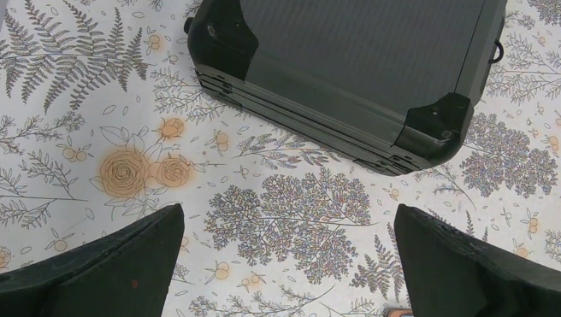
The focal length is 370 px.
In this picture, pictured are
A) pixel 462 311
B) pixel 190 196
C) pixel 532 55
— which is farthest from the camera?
pixel 532 55

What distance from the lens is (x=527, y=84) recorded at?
0.399m

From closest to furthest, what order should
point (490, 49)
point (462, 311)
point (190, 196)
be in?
point (462, 311), point (490, 49), point (190, 196)

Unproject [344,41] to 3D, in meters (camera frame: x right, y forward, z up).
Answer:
(0.044, 0.255, 0.081)

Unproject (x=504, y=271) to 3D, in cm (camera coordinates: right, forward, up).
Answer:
(5.0, 7.8, -2.5)

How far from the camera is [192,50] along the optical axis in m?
0.256

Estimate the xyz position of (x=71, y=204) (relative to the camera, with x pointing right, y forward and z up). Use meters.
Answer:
(-0.175, 0.313, -0.039)

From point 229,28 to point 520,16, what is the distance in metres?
0.356

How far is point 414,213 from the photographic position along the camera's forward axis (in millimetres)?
130

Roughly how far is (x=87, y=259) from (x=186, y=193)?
0.243 metres

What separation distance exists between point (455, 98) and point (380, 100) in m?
0.055

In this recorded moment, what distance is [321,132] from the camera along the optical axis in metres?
0.304

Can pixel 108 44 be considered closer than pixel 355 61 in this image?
No

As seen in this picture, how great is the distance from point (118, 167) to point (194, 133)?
0.071m

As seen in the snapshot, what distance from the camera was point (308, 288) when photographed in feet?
1.090

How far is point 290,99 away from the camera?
25.6 cm

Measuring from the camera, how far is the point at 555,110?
1.312 ft

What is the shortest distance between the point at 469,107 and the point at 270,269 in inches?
8.32

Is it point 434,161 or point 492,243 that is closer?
point 434,161

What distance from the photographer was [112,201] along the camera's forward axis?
0.318 meters

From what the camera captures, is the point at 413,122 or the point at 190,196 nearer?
the point at 413,122

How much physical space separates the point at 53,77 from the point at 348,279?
318 millimetres

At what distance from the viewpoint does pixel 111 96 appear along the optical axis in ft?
1.083
